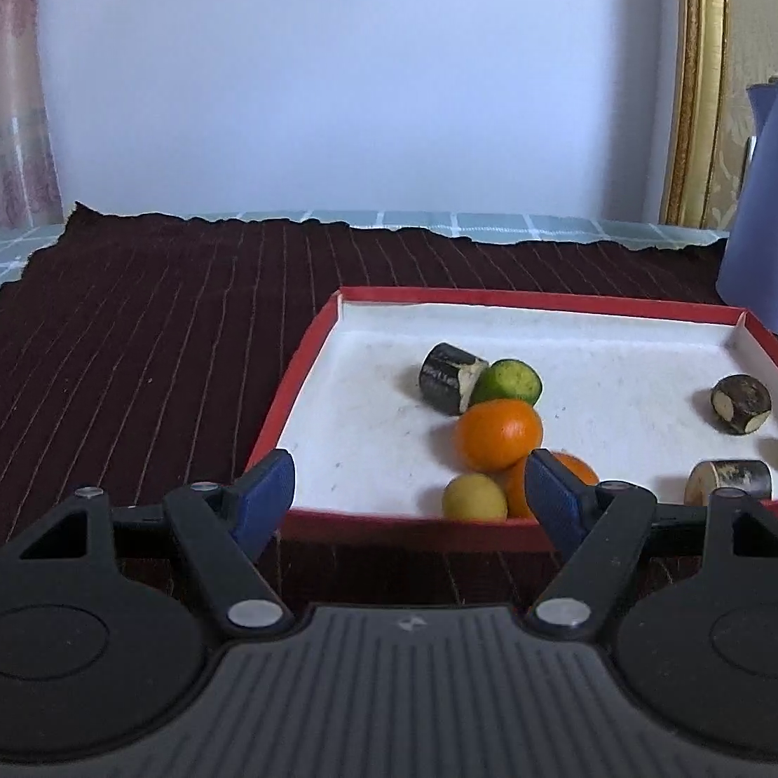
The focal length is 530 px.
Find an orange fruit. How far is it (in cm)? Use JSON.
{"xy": [499, 431], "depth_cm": 23.6}
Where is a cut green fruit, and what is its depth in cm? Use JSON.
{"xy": [507, 377], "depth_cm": 27.7}
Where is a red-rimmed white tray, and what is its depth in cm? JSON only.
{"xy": [627, 371], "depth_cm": 33.3}
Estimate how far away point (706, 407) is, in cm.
29.7
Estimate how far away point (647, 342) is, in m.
0.359
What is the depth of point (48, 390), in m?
0.303
